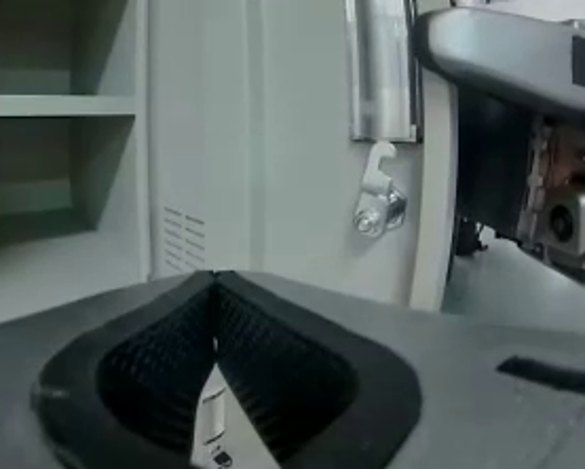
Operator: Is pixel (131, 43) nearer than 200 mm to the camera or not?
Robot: no
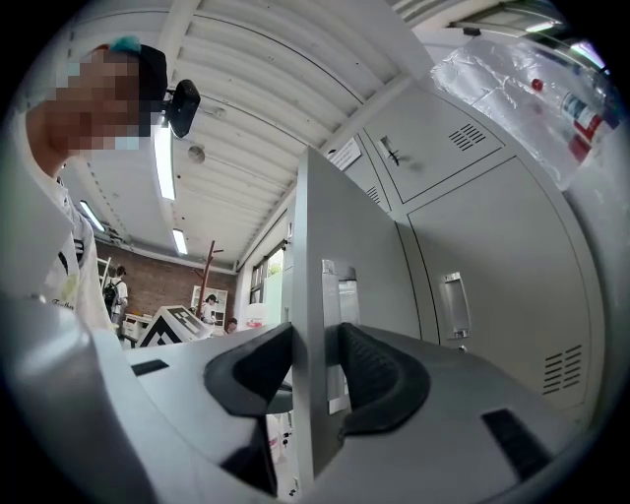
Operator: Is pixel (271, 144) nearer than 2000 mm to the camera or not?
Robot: yes
